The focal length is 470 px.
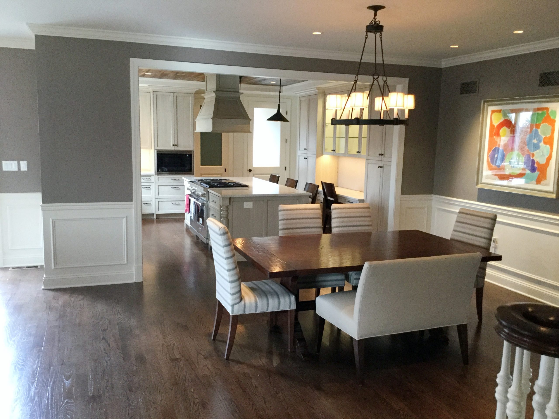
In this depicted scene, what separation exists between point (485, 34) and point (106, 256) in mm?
4313

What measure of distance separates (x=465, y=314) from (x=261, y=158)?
23.4 feet

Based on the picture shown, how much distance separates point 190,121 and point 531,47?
5.86 m

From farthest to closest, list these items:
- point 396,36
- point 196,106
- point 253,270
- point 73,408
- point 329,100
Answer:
point 196,106, point 253,270, point 396,36, point 329,100, point 73,408

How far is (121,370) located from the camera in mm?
3092

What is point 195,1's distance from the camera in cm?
347

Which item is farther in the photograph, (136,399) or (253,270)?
(253,270)

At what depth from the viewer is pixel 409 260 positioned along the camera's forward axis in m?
2.79

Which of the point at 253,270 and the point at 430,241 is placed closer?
the point at 430,241

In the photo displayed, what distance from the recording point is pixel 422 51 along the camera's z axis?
5281 millimetres

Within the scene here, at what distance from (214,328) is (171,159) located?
5.65 meters

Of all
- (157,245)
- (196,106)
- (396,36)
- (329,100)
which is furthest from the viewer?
(196,106)

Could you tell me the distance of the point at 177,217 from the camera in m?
9.02

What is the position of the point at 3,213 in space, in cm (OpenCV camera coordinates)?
(-317, 4, 538)

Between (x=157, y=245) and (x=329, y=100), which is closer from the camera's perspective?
(x=329, y=100)

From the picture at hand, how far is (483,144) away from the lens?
5.30m

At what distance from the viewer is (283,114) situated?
985 cm

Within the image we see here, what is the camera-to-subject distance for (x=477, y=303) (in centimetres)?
406

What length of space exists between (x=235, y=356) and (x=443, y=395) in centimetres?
140

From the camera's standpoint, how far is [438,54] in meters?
5.41

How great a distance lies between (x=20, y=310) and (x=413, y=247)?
11.2 feet

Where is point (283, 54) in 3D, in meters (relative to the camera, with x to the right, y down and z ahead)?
(0.05, -1.74, 5.27)

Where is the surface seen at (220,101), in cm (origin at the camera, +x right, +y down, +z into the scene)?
(-84, -154, 668)
